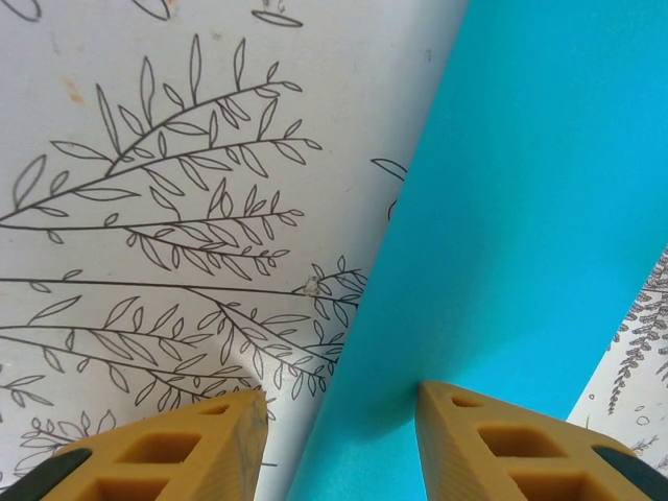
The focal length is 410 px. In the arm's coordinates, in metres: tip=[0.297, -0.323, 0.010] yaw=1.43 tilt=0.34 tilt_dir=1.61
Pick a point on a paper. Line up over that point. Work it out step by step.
Paper: pixel (205, 156)
Spot straight below the gripper: (335, 399)
Gap right in the image ≈ -0.021 m
Gap up in the image ≈ 0.057 m
Image right, in the arm's axes = (cos(yaw), sin(yaw)) = (cos(1.43), sin(1.43)) = (0.140, 0.990)
Image up, in the arm's axes = (-sin(yaw), cos(yaw)) = (-0.990, 0.140)
Move = gap right * image right + gap up * image up = -0.021 * (0.140, 0.990) + 0.057 * (-0.990, 0.140) = (-0.059, -0.013) m
Target = tip + move = (0.297, -0.323) + (-0.059, -0.013) = (0.238, -0.336) m
Distance to move = sqrt((-0.059)^2 + (-0.013)^2) = 0.060 m
Lined up before the move (within 0.02 m)? 0.060 >= 0.02, so no
